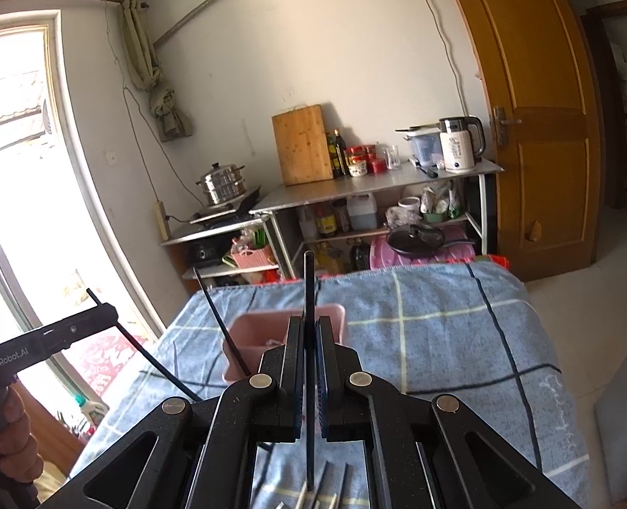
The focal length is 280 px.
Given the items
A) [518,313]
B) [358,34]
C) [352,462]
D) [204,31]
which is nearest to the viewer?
[352,462]

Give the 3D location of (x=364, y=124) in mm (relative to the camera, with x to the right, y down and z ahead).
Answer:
(293, -737, 1446)

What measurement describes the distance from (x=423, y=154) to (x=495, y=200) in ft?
1.43

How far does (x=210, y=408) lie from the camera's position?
0.226ft

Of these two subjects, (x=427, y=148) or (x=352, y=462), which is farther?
(x=427, y=148)

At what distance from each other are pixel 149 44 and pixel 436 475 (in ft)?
7.13

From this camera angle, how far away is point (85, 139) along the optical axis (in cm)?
99.6

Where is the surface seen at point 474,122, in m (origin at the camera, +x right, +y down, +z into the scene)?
(0.671, -0.546, 0.929)

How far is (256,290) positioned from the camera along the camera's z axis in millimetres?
672

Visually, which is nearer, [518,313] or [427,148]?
[518,313]

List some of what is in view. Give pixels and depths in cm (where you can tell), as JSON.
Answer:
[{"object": "thin black chopstick", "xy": [149, 358]}, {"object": "tablecloth", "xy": [444, 336], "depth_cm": 39.1}]

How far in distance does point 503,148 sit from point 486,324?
107.0 centimetres

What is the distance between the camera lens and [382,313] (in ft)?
1.59

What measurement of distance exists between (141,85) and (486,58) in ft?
6.27

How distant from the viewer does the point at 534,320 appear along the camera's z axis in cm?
34.3

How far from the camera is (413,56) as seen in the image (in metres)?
1.19

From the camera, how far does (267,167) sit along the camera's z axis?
1682 mm

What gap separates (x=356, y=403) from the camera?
7.2 centimetres
